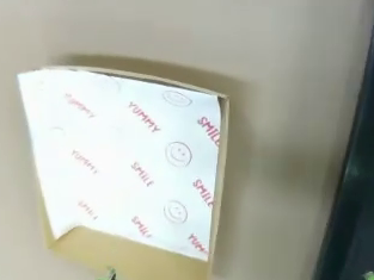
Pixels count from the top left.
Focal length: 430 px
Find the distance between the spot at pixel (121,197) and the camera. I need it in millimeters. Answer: About 308 mm
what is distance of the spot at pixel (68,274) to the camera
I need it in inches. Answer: About 14.2 in
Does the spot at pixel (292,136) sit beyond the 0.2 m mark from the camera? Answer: Yes
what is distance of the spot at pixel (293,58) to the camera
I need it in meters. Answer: About 0.235 m
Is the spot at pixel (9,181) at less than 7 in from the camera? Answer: No
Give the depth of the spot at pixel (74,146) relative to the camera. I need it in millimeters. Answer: About 293 mm
